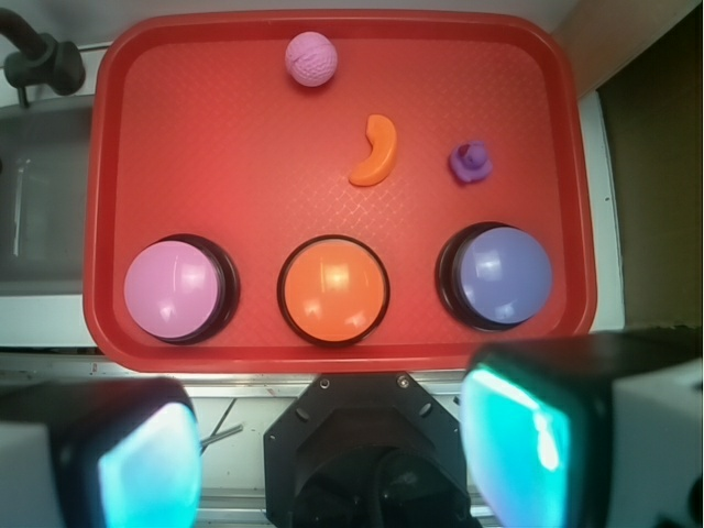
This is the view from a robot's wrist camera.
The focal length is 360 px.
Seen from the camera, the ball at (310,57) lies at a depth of 0.28 m.
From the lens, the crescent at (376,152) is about 0.29 m away.
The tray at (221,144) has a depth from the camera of 0.30 m.
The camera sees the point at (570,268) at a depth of 0.29 m.
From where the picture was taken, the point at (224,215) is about 0.30 m away.
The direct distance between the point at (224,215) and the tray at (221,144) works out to 0.06 m.
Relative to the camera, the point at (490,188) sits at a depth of 0.30 m.
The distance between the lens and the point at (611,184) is 0.31 m.
